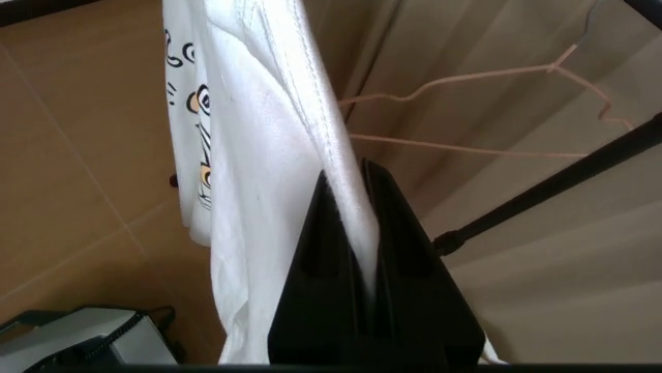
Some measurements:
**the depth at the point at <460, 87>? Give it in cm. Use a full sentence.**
The camera sees the point at <460, 87> at a depth of 74.3 centimeters.

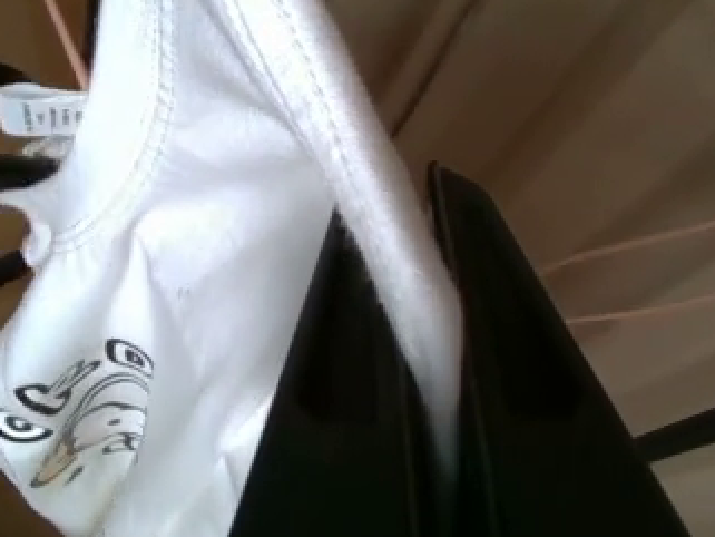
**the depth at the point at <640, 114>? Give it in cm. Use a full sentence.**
The camera sees the point at <640, 114> at a depth of 73.9 centimeters.

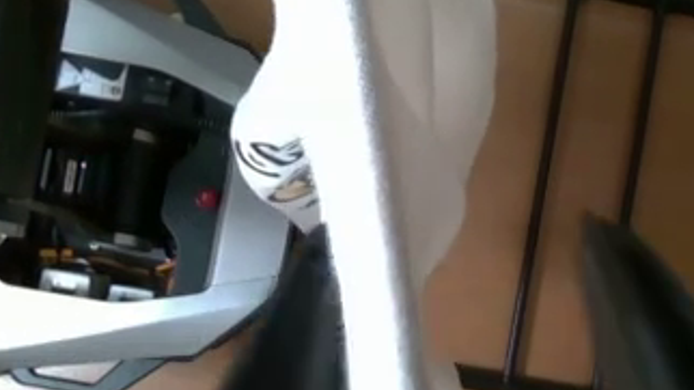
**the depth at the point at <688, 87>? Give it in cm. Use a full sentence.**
The camera sees the point at <688, 87> at a depth of 120.1 centimeters.

